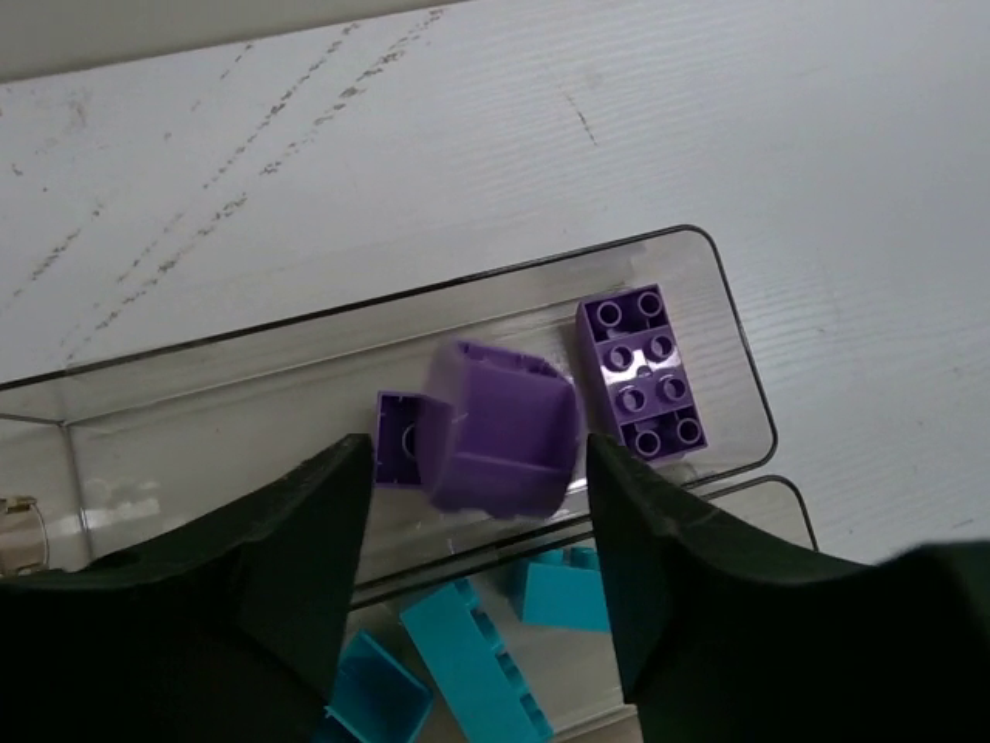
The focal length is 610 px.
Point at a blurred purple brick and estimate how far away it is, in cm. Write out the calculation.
Pixel: (503, 431)
Edges: (482, 511), (514, 351)
Size in pixels = √((514 - 482)² + (511 - 351)²) = 163 px
Real size ≈ 4.3 cm
Distance from the camera = focal length · real size / size in pixels = 610 · 4.3 / 163 = 16.1 cm
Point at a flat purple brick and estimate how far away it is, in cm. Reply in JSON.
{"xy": [647, 376], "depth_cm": 21.8}
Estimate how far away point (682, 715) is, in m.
0.07
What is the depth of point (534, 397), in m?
0.15
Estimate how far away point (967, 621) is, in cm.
3.2
